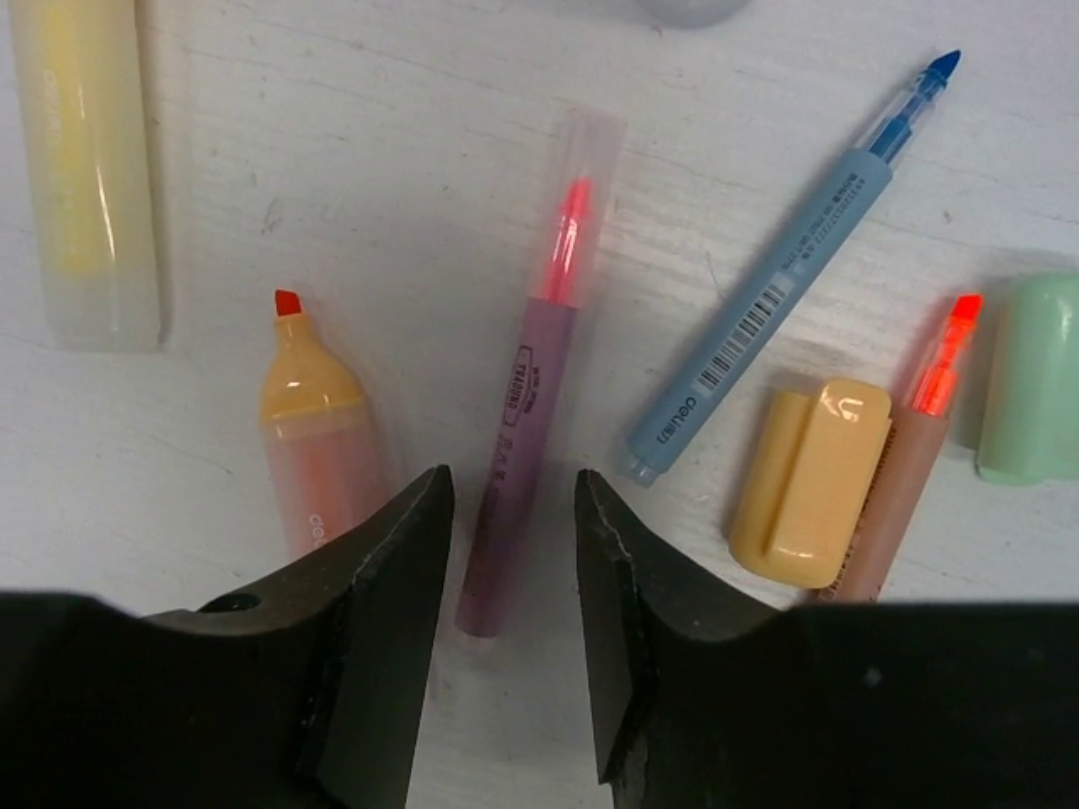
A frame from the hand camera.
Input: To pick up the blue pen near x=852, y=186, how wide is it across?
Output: 0.011 metres
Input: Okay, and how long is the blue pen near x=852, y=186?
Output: 0.108 metres
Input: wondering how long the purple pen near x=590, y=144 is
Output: 0.119 metres
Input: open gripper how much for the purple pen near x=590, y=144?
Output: 0.011 metres
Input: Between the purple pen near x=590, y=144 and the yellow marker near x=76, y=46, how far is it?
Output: 0.105 metres
